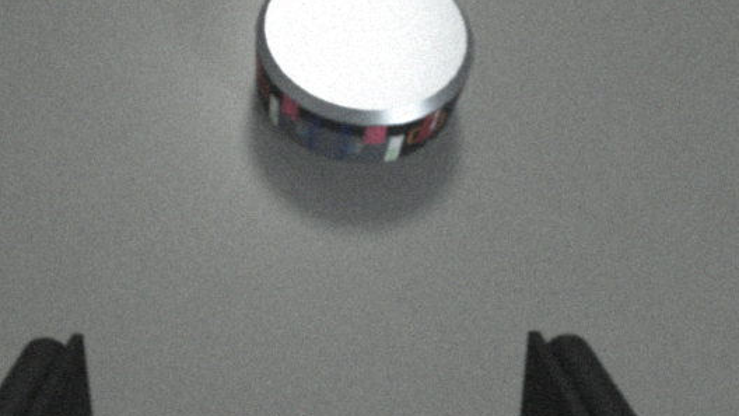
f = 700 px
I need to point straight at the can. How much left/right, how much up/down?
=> Right by 2.2 cm, up by 0.7 cm.
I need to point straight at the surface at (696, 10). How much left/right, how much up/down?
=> Right by 18.5 cm, up by 1.5 cm.
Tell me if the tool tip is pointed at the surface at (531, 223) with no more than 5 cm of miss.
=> No.
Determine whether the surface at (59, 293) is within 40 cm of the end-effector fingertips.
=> Yes.
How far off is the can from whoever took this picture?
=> Roughly 26.1 cm.
